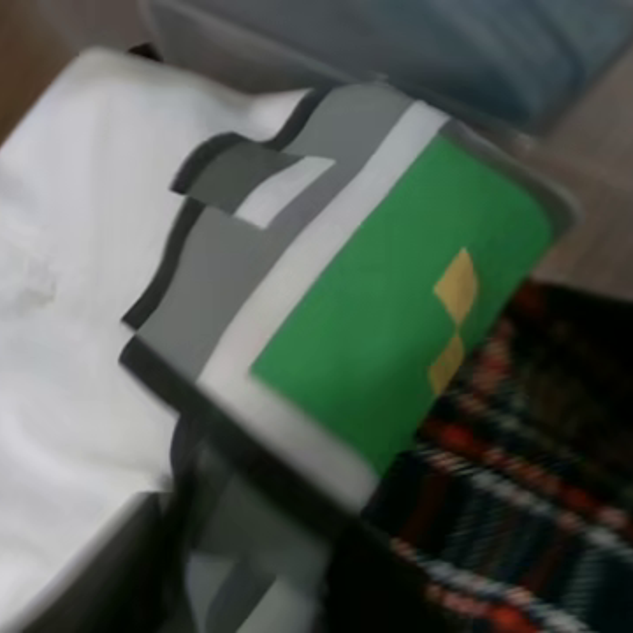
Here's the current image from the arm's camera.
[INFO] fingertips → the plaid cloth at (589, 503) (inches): 4
